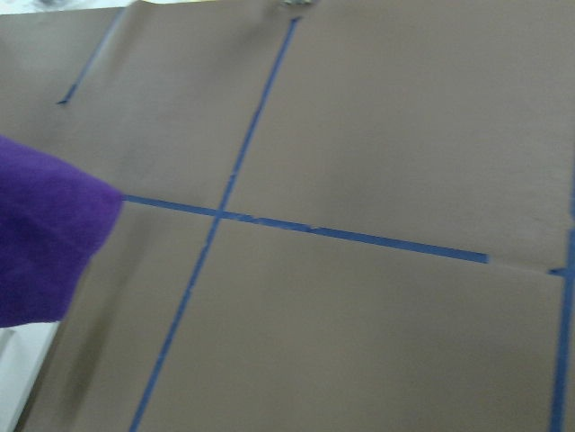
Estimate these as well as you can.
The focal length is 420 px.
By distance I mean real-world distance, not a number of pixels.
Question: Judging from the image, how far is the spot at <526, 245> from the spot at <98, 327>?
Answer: They're about 504 mm apart.

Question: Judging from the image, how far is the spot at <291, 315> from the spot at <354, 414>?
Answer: They're about 116 mm apart.

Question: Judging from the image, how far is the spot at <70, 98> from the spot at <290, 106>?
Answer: They're about 438 mm apart.

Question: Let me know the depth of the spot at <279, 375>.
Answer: 433 mm or so.

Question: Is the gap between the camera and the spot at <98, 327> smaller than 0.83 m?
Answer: Yes

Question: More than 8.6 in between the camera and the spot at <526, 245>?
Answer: Yes

